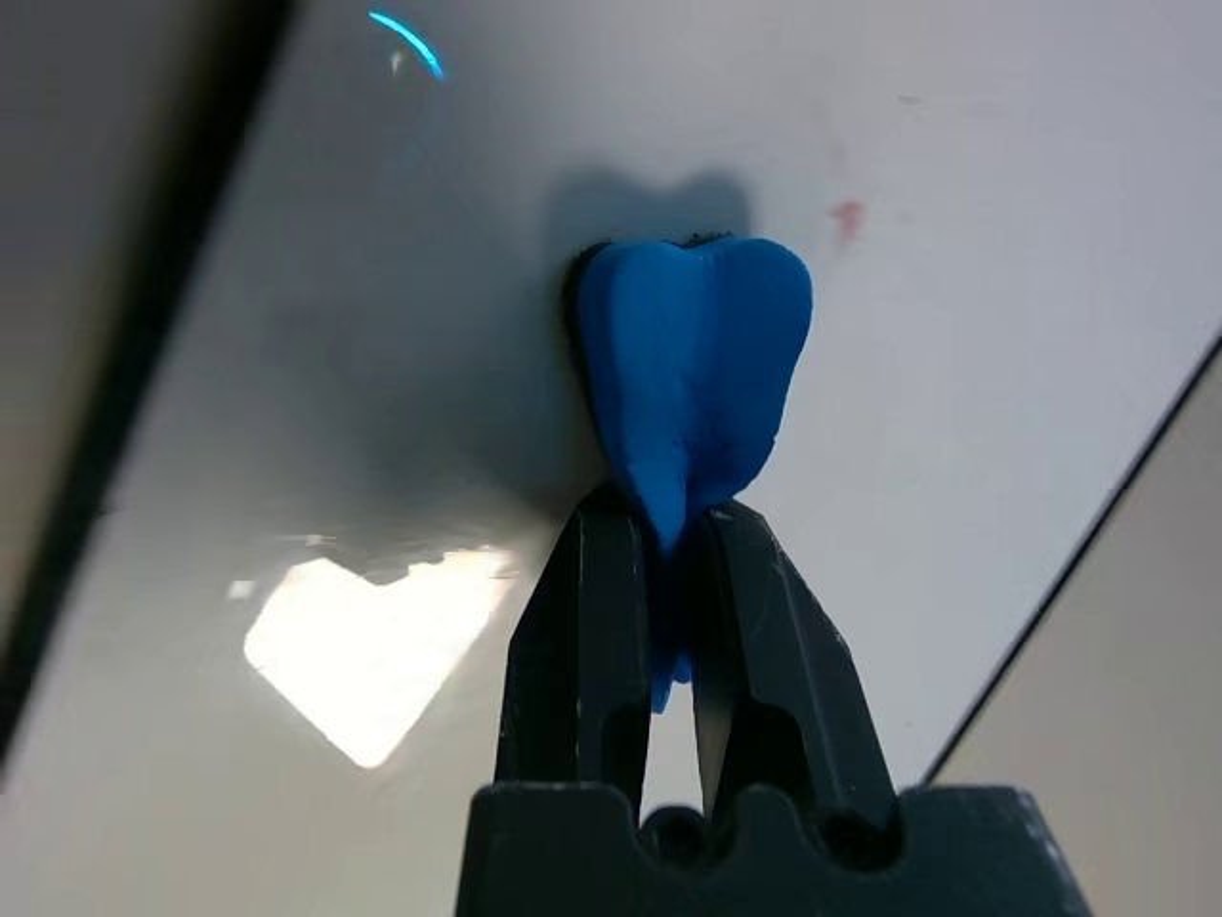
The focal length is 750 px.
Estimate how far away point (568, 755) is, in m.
0.075
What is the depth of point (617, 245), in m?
0.108
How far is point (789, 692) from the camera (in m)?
0.081
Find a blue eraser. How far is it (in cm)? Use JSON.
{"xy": [697, 344], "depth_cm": 10.8}
